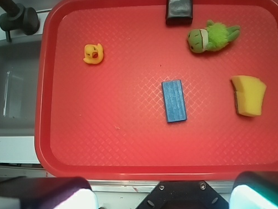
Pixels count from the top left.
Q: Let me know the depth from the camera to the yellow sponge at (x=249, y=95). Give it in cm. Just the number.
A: 25.1
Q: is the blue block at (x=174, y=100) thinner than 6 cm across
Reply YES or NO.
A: YES
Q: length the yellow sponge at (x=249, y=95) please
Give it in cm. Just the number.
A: 5.7
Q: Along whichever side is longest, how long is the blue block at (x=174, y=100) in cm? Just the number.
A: 6.1
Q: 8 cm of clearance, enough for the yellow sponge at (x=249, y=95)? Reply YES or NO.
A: YES
